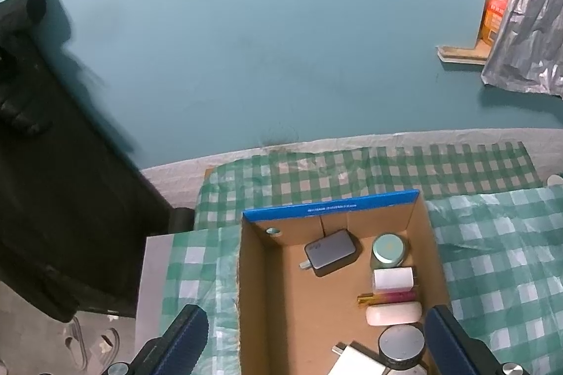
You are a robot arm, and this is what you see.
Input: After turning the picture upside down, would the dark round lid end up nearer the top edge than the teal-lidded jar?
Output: yes
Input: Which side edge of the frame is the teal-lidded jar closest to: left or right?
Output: right
